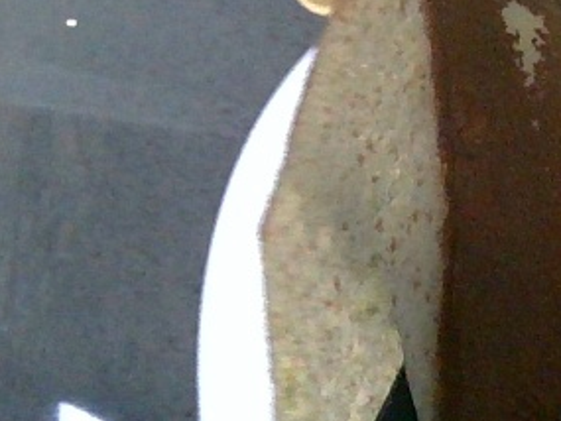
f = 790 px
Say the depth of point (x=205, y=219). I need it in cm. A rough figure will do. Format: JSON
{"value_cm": 35}
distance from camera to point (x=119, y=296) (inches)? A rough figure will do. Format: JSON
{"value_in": 16}
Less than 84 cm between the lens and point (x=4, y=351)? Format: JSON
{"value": true}
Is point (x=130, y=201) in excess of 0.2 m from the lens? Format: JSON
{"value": true}
